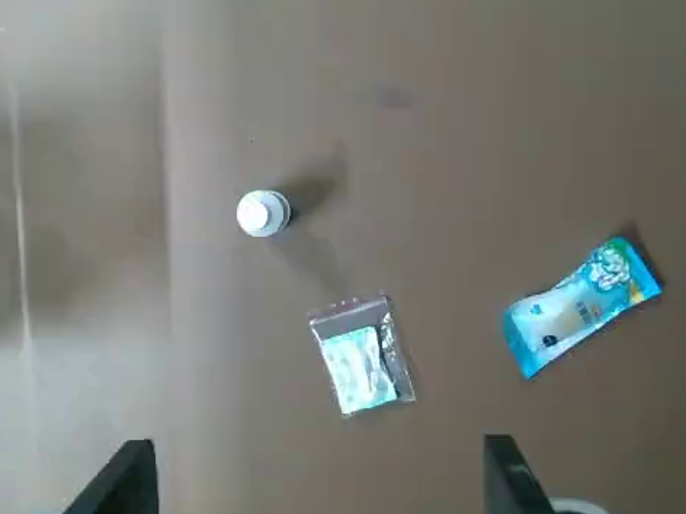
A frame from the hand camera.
Query: Compare the depth of the little white bottle at pixel (262, 215) and the spot at pixel (34, 378); which is closer to the camera?
Result: The little white bottle at pixel (262, 215)
Query: Give me the range from the camera to the spot at pixel (603, 426). Report lengths in inches. A rough figure will do.
Result: Approximately 25 inches
Query: Are the camera and the spot at pixel (622, 379) separated by more than 13 inches? Answer yes or no.
Result: Yes
Query: Please tell me the depth of the blue printed sachet at pixel (579, 305) as seen from the camera. Report lengths in inches. A rough figure will do.
Result: Approximately 24 inches
Query: What's the range from the camera to the spot at pixel (66, 249)? Report lengths in inches. A rough figure will do.
Result: Approximately 25 inches
Query: Please compute the straight-line distance between the blue printed sachet at pixel (579, 305) and the spot at pixel (603, 426). Report lengths in inches. A rough figure will do.
Result: Approximately 6 inches
